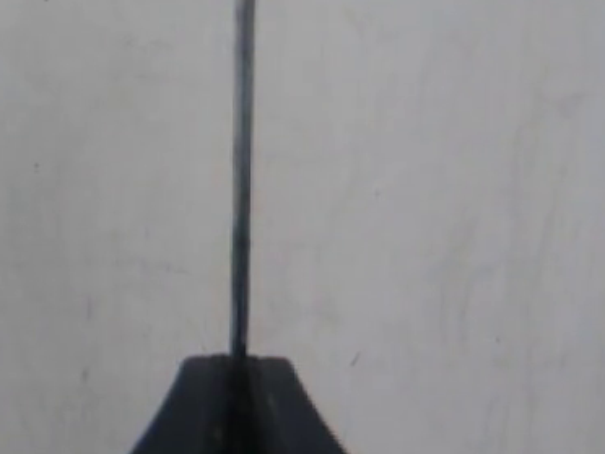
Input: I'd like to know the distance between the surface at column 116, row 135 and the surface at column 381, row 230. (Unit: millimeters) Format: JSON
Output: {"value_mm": 85}
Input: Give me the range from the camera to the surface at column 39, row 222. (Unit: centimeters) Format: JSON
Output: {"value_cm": 23.2}
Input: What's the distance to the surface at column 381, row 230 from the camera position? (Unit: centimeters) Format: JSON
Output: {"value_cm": 24.6}
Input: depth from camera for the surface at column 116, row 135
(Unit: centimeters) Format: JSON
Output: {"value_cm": 23.1}
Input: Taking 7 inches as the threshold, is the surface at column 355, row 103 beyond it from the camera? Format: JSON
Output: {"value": true}
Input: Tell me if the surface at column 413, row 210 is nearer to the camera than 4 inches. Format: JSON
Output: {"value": false}
